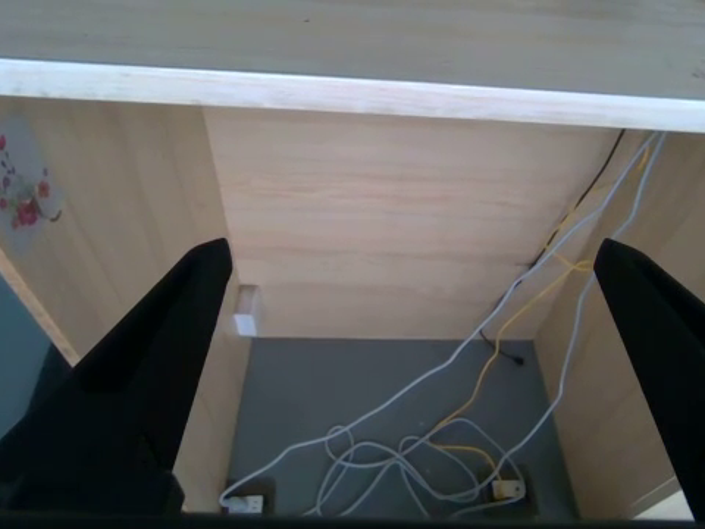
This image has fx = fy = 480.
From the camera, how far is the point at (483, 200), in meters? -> 0.935
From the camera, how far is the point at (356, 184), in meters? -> 0.910
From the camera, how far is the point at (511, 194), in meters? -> 0.925
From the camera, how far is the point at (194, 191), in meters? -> 0.778
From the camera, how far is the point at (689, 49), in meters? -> 0.278
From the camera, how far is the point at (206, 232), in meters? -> 0.832
